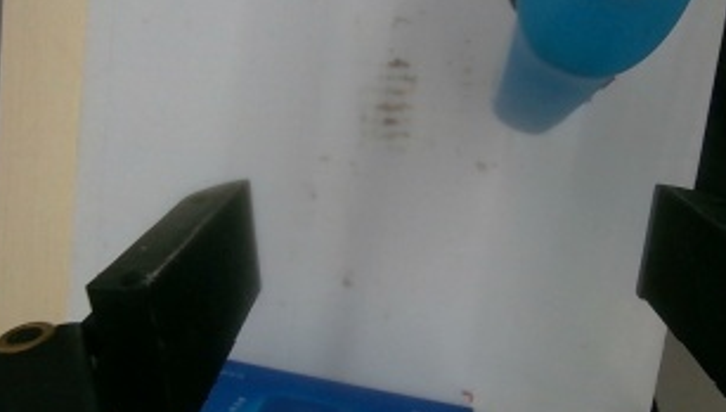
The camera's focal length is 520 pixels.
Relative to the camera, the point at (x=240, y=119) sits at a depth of 42.4 centimetres.
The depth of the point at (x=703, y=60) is 36.3 centimetres.
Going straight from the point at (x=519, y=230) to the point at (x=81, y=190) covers 36.8 centimetres.
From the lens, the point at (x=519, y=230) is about 39.7 centimetres away.
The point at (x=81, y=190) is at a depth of 45.3 centimetres.
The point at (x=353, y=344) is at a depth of 42.8 centimetres.
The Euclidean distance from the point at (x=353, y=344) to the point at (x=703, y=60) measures 35.0 centimetres.
